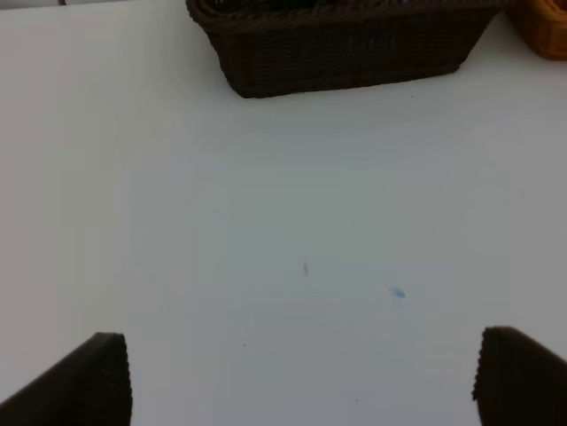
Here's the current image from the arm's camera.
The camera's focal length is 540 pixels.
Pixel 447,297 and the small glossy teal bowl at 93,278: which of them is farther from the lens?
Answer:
Not visible.
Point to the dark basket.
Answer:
345,52
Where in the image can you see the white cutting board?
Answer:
White cutting board not visible.
